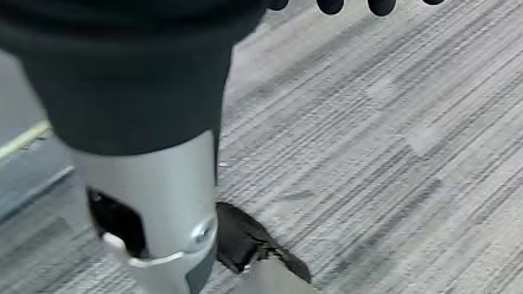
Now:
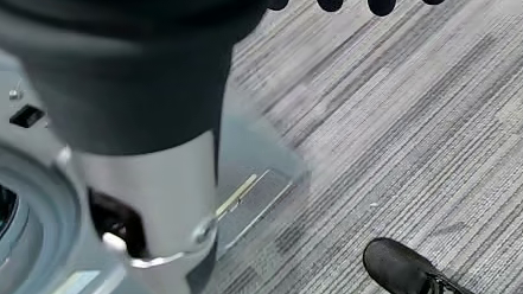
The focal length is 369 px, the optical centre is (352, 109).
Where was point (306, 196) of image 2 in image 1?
hidden
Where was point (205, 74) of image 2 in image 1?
on the gripper
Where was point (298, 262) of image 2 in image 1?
hidden
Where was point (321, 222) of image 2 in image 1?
hidden
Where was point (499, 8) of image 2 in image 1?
out of view
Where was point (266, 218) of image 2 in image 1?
hidden
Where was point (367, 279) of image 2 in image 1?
hidden
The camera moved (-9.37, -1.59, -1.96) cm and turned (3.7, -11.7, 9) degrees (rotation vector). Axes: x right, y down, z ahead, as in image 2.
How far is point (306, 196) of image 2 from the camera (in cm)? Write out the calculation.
In image 1: hidden, so can't triangulate
Estimated depth ~ 59.6 cm
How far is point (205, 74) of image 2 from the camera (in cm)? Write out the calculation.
In image 1: it moves with the camera, so can't triangulate
Estimated depth ~ 6.6 cm
